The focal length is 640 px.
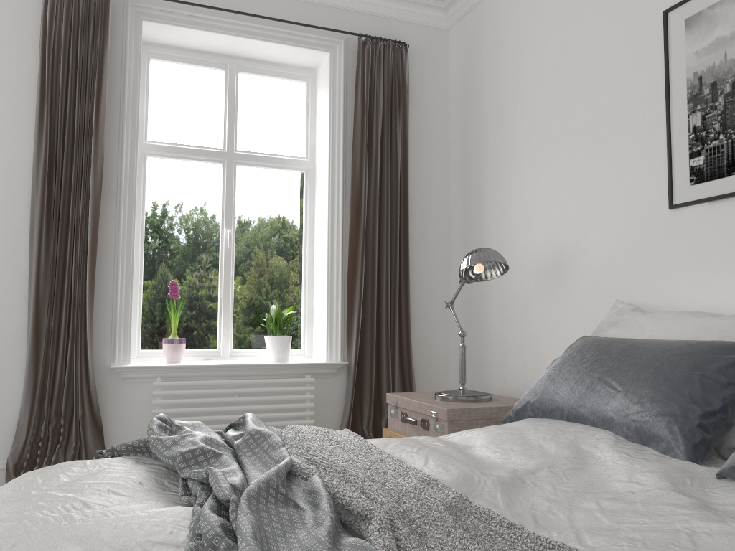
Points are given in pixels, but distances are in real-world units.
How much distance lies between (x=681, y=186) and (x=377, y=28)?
2.36m

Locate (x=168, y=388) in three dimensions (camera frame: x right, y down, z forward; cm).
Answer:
(-109, 62, 348)

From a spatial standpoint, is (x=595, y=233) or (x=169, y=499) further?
(x=595, y=233)

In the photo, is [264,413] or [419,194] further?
[419,194]

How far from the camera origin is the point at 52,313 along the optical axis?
10.6ft

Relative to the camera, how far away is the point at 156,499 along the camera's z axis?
146 centimetres

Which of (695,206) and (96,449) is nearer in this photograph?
(695,206)

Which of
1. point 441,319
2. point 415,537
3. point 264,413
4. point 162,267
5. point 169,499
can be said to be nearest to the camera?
point 415,537

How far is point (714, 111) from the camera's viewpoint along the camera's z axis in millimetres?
2338

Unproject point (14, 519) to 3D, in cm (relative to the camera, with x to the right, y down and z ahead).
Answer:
(-73, 50, 131)

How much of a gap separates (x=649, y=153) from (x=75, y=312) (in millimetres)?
2829

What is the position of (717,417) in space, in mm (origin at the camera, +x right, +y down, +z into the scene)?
(904, 366, 1644)

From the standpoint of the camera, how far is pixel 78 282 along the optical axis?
129 inches

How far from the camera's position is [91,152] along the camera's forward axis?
3.37 m

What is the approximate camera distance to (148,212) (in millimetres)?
3847

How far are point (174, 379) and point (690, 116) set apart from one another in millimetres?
2779

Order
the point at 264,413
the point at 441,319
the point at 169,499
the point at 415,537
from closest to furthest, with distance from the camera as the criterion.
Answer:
the point at 415,537 → the point at 169,499 → the point at 264,413 → the point at 441,319

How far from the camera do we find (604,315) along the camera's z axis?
112 inches

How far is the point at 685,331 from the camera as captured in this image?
81.8 inches

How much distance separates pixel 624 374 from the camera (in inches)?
74.8

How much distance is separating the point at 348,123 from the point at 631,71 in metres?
1.77

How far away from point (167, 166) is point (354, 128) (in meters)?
1.17

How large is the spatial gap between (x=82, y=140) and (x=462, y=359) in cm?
226
